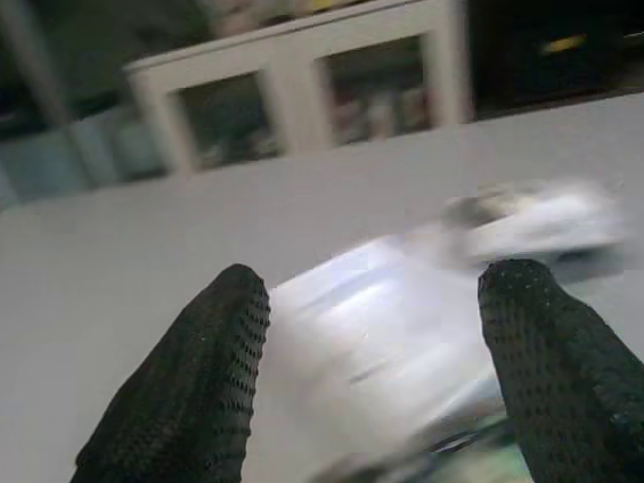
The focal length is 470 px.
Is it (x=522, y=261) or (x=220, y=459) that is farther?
(x=522, y=261)

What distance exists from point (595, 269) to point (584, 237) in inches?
1.38

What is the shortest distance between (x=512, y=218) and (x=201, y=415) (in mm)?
251

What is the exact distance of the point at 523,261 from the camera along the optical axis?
0.092m

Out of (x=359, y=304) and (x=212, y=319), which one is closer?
(x=212, y=319)

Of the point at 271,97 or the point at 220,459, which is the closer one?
the point at 220,459

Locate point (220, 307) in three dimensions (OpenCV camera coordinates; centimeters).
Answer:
(-1.8, 1.2, 8.2)

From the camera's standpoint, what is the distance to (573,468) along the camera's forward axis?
64 millimetres

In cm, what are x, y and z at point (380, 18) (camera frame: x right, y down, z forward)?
(11.7, -44.8, 93.0)

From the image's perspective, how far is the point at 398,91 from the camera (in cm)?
105.5

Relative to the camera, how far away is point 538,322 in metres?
0.073

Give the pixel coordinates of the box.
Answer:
[366, 333]

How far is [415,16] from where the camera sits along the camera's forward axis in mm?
922

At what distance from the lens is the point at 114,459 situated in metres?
0.057

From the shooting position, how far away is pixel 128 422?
0.200 ft

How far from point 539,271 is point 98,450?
79 mm

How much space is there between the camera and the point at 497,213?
0.905 ft

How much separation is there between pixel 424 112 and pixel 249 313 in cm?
104.8
